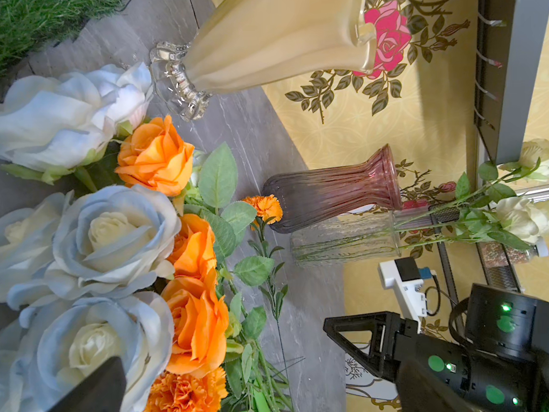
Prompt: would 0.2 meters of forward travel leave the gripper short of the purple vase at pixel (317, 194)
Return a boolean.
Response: True

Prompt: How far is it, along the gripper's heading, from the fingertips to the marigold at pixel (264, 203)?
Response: Approximately 0.323 meters

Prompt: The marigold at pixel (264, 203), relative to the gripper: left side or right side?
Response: Right

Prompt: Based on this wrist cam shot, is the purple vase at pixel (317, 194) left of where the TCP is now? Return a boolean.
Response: False

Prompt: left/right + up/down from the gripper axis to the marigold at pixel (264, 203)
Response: Right 0.012 meters, down 0.087 meters

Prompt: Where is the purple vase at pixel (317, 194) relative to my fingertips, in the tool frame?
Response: Right 0.100 meters, down 0.090 meters, forward 0.361 meters

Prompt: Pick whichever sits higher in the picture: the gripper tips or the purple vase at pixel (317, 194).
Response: The purple vase at pixel (317, 194)

